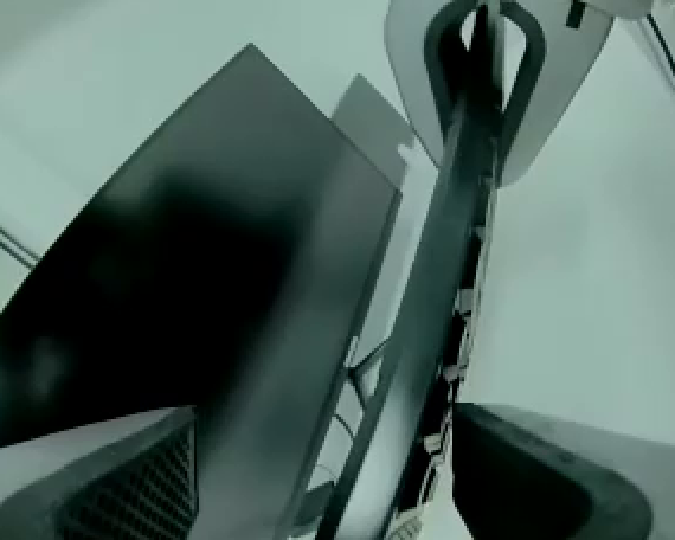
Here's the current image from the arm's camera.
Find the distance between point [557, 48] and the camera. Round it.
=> 12 centimetres
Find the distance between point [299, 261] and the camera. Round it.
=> 47 centimetres
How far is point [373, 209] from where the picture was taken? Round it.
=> 58 centimetres
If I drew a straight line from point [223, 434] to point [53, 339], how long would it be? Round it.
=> 20 centimetres
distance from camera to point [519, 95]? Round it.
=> 15 centimetres
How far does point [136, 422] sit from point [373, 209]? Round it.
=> 54 centimetres
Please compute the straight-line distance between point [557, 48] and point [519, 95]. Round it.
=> 3 centimetres
